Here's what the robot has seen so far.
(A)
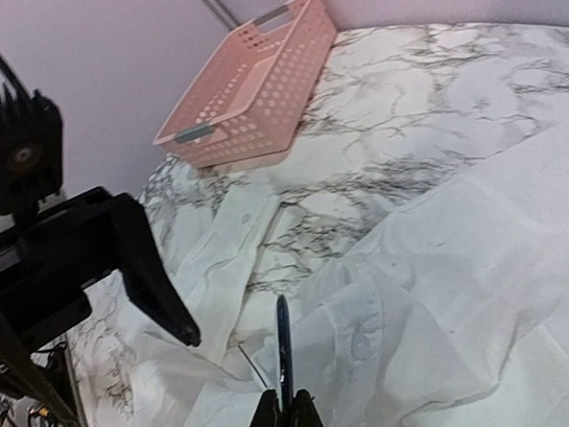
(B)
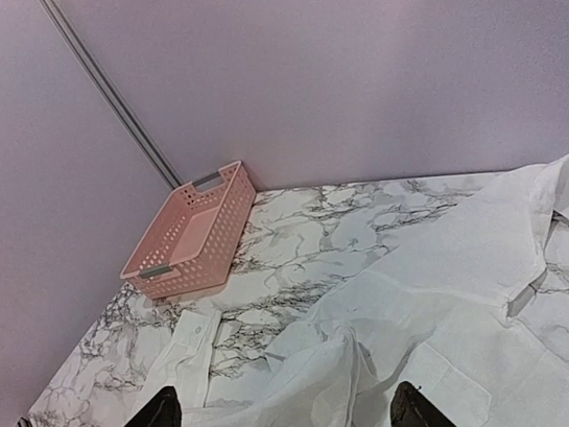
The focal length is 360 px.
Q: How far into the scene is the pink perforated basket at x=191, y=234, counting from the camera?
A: 78.9 cm
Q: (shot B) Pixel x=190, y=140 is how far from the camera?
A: 79.0 cm
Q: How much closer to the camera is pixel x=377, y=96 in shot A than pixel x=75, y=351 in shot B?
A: 27.2 cm
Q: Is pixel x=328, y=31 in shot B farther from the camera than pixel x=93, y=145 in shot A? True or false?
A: False
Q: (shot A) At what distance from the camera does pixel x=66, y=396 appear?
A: 43.9 cm
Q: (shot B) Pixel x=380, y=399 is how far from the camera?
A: 30.6 cm
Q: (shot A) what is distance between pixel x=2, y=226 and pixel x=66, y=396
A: 44.5 cm
